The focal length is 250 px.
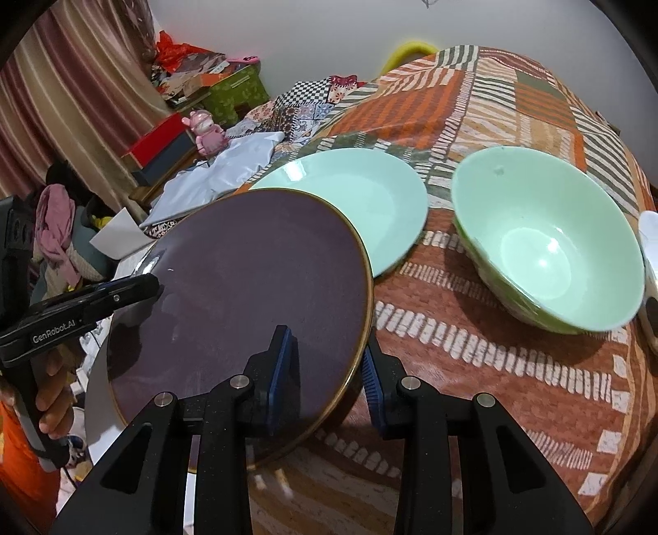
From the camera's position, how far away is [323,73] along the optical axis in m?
1.193

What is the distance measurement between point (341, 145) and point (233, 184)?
1.091 ft

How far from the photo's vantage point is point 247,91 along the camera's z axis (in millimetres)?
1212

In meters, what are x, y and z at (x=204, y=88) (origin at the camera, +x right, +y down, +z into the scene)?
(-0.640, -1.008, 1.004)

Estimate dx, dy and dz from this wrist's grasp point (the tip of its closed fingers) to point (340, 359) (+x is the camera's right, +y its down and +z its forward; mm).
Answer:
(7, 0, -25)

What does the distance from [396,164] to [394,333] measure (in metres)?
0.157

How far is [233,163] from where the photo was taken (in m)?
0.620

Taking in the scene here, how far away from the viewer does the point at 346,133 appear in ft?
0.962

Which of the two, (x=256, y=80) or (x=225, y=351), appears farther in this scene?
(x=256, y=80)

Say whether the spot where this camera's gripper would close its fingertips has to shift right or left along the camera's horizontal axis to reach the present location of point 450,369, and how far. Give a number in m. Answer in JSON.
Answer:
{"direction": "right", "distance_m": 0.063}

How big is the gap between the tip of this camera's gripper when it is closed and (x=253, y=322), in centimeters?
4.5

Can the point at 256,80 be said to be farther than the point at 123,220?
Yes

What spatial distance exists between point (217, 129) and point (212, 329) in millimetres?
937

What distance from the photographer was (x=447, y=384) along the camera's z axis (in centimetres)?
10.5

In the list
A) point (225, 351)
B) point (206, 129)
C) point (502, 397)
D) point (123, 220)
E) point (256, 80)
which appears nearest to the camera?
point (502, 397)

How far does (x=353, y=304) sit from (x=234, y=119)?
4.683 feet

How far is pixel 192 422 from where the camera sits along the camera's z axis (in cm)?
6.3

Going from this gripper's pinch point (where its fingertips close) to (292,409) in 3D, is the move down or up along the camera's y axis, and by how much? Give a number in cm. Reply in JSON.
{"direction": "down", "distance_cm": 2.1}

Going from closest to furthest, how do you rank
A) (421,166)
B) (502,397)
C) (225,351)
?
(502,397) → (225,351) → (421,166)

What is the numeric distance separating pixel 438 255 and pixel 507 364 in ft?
0.271

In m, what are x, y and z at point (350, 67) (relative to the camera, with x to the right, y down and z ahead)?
(0.168, -1.191, 1.109)

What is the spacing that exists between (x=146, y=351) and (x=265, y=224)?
129 millimetres

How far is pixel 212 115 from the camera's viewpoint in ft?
3.753

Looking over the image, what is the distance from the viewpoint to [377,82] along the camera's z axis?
0.441 meters

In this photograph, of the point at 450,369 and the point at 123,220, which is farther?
the point at 123,220

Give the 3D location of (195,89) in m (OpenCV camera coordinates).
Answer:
(-0.688, -1.004, 0.989)

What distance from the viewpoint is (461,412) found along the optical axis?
0.064 m
